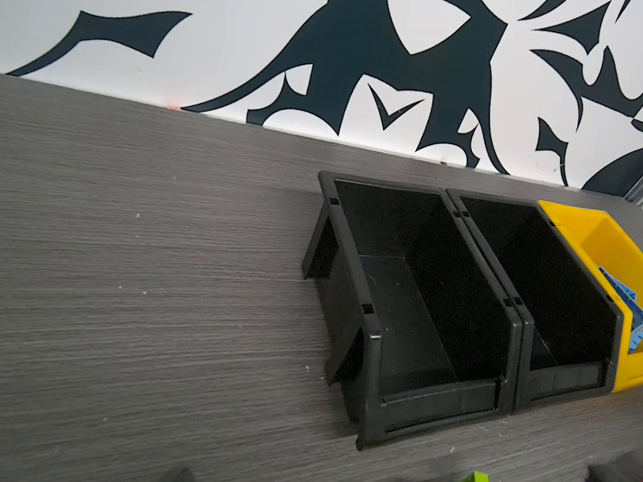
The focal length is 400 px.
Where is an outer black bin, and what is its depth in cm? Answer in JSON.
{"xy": [424, 325], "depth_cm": 35.4}
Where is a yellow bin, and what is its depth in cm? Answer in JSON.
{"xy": [603, 246], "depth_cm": 46.2}
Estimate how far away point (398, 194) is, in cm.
33.8
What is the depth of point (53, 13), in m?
0.38
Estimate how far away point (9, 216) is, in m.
0.27
